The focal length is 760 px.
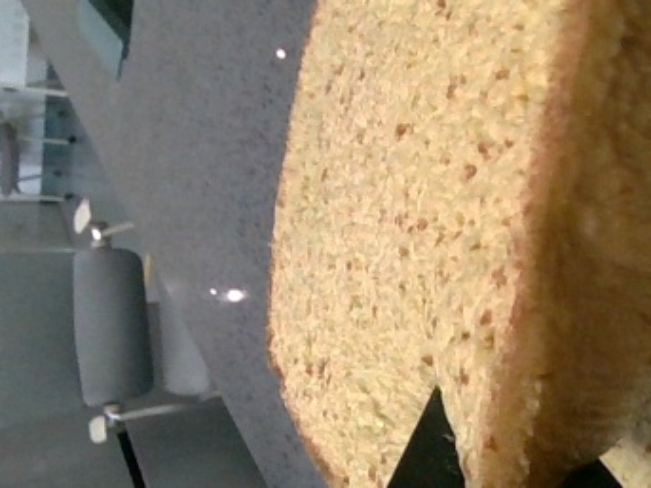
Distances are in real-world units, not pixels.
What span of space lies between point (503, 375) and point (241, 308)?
1.133ft

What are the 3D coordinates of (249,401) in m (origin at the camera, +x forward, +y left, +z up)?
(0.405, 0.039, -0.083)

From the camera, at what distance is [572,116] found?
0.065m

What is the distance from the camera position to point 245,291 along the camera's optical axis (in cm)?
40.3

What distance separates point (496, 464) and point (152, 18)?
53.6 centimetres

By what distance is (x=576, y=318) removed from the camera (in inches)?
2.67

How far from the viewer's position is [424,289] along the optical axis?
0.336 ft

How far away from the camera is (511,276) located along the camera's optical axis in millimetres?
69

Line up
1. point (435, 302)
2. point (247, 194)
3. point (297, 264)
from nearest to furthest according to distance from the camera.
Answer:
point (435, 302) < point (297, 264) < point (247, 194)

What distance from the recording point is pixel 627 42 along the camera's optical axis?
0.064 m

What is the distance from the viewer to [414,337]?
108mm

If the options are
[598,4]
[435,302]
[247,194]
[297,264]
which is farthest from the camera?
[247,194]

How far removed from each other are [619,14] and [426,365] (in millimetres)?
54

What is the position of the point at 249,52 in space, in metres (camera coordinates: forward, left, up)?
(0.388, 0.038, 0.098)

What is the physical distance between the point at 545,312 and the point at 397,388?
0.052m

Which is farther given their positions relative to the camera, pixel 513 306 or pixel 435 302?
pixel 435 302

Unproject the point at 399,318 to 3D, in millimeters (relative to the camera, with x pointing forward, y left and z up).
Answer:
(116, -12, -11)

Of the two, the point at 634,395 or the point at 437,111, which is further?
the point at 437,111

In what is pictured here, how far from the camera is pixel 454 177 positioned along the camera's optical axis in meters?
0.091

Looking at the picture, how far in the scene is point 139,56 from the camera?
0.591 meters

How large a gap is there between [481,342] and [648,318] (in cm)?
1.6

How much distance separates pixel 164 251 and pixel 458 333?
0.483m

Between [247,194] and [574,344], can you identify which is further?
[247,194]
